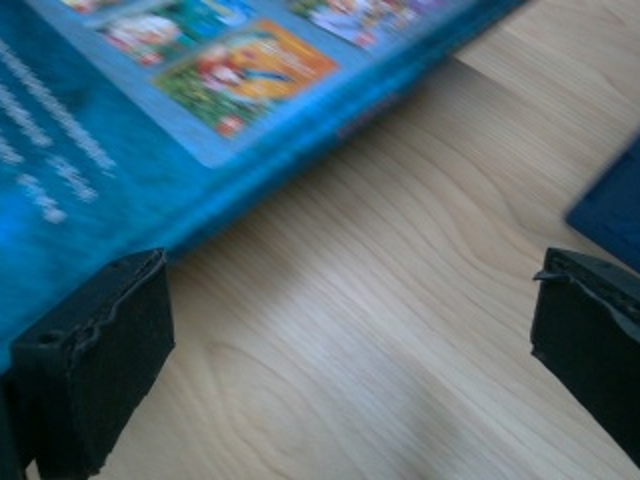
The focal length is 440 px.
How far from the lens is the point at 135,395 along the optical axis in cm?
7.7

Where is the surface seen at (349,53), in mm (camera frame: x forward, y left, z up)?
(156, -10, 68)

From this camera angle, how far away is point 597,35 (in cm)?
23.9

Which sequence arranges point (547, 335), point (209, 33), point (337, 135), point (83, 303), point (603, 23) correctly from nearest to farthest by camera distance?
point (83, 303) < point (547, 335) < point (337, 135) < point (209, 33) < point (603, 23)

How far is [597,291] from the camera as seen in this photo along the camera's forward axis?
7.7 cm

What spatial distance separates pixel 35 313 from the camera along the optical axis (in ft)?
0.34

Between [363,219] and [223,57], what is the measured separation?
81 millimetres

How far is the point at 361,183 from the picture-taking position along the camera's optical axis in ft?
0.61

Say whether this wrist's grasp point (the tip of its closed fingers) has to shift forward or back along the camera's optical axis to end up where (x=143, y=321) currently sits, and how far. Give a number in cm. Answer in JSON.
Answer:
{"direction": "back", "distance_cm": 3.4}

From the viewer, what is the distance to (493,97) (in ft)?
0.70

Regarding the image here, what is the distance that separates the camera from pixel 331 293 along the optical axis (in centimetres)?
16.0

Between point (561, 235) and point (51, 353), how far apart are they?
0.582 feet

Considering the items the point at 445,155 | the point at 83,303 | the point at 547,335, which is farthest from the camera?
the point at 445,155

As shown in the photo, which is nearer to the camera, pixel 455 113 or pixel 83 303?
pixel 83 303

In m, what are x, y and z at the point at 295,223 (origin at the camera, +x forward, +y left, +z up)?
(0.175, 0.010, 0.007)

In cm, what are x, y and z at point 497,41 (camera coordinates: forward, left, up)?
(23.6, -9.6, 10.8)

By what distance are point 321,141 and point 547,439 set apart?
0.389ft

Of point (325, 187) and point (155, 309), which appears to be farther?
point (325, 187)

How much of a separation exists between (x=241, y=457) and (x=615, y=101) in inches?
9.07

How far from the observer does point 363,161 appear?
19.2cm

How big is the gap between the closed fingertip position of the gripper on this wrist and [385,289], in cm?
5.2

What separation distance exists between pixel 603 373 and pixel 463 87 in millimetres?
175

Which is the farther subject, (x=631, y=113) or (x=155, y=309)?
(x=631, y=113)

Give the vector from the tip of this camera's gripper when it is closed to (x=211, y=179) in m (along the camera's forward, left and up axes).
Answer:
(0.019, 0.041, 0.027)

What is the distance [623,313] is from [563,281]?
0.044ft

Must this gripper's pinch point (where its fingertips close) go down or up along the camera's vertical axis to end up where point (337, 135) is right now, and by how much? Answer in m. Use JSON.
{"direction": "up", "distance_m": 0.043}

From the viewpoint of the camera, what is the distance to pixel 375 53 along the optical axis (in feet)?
0.51
